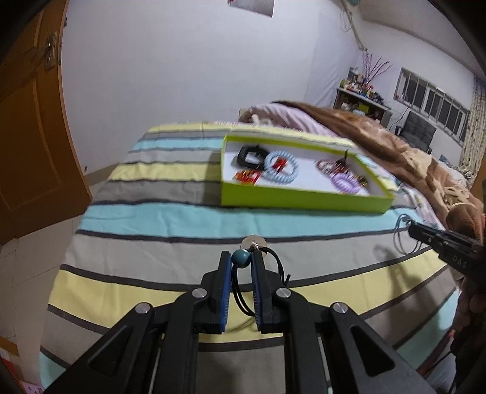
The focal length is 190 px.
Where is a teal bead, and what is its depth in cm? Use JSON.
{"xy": [240, 257], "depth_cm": 11.4}
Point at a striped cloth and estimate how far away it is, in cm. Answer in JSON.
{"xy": [155, 227], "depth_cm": 18.4}
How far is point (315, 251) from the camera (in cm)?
18.6
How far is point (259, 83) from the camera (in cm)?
126.2
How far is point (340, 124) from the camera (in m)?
0.634
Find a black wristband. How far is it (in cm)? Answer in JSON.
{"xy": [260, 153], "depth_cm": 30.9}
